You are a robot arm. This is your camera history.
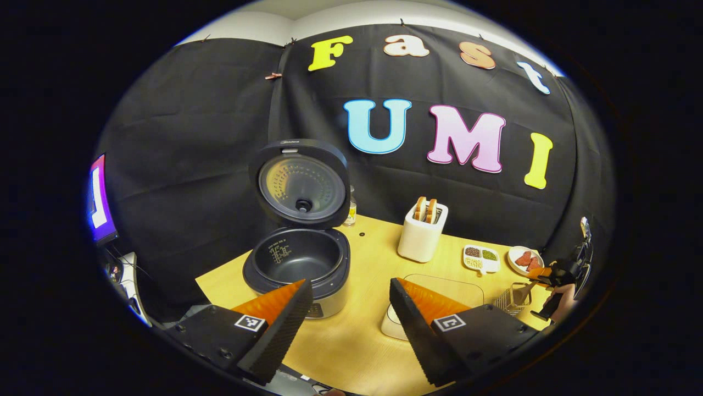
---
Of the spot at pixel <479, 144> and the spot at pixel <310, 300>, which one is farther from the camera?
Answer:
The spot at pixel <479, 144>
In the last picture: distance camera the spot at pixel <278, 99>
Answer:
856 millimetres
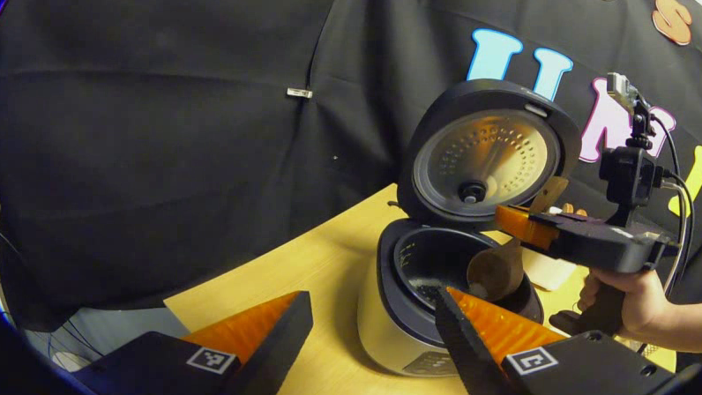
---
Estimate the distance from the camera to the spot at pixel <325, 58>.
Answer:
862 millimetres
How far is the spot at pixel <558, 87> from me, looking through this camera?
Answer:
596 millimetres
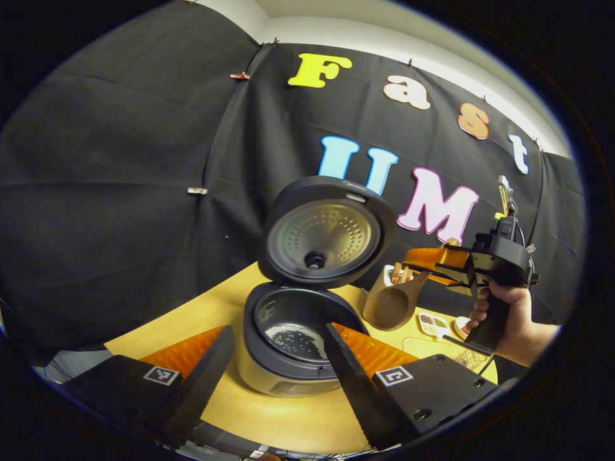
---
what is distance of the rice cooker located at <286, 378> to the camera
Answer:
195 millimetres
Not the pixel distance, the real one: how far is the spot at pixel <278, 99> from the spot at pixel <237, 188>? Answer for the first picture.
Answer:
678 millimetres
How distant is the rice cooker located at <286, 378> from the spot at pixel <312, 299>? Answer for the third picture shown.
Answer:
221 millimetres
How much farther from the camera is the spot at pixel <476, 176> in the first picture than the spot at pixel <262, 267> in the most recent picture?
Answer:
228 millimetres
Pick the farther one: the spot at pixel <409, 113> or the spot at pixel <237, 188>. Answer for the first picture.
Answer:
The spot at pixel <237, 188>
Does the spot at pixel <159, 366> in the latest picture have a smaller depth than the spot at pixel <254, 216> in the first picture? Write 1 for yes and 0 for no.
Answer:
1
